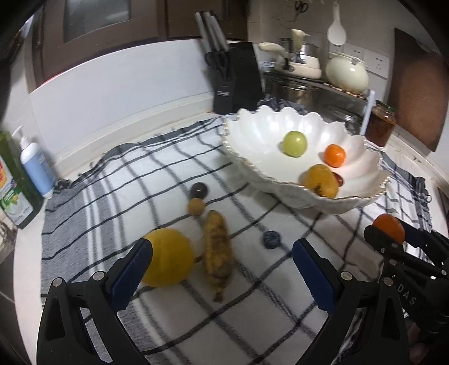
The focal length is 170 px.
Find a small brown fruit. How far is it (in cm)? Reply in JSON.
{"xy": [196, 206], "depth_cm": 20.8}
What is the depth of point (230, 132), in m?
0.262
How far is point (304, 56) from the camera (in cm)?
39.3
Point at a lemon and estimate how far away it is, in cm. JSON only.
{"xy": [168, 257], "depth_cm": 13.0}
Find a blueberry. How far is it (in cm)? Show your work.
Pixel: (271, 239)
Edge pixels: (261, 240), (281, 238)
Size in the image = √((281 - 261)² + (240 - 238)²) = 20 px
True size ≈ 2.2 cm
Distance = focal length · true size / size in the image = 170 · 2.2 / 20 = 18.7 cm
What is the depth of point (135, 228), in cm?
20.4
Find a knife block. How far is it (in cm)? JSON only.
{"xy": [237, 79], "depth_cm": 39.7}
